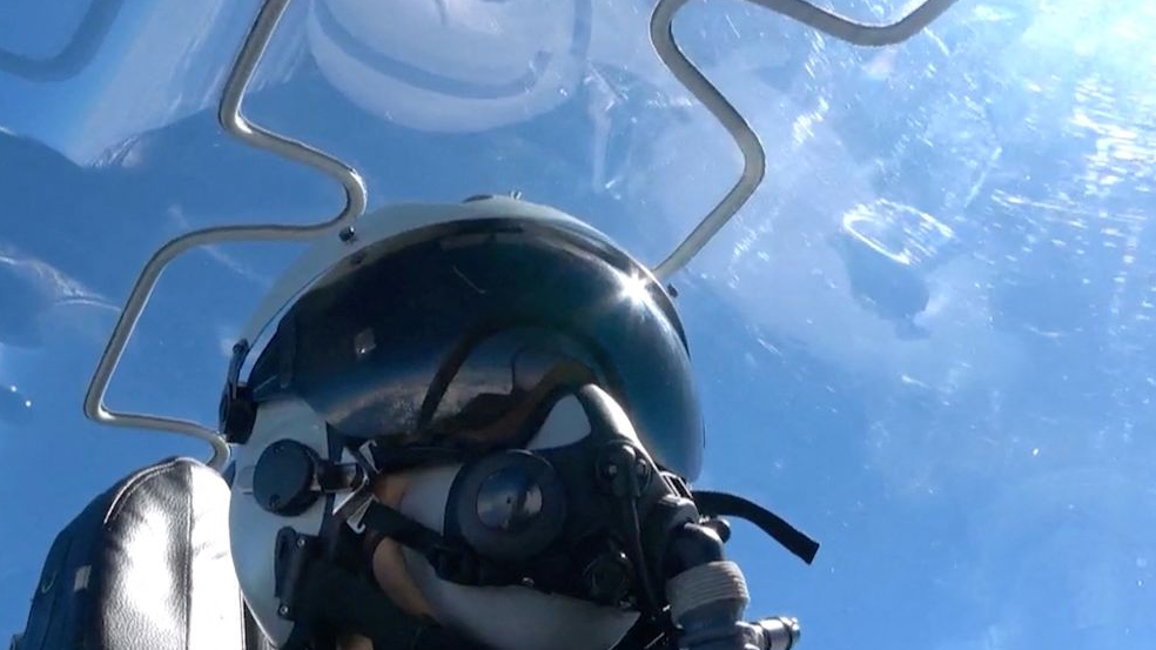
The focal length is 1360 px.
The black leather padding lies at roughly eighty-eight centimetres from the camera.
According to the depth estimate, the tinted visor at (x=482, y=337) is seventy centimetres from the camera.
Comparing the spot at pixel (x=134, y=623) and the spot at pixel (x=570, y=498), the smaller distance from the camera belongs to the spot at pixel (x=570, y=498).
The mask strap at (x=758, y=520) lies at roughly seventy-one centimetres from the camera.
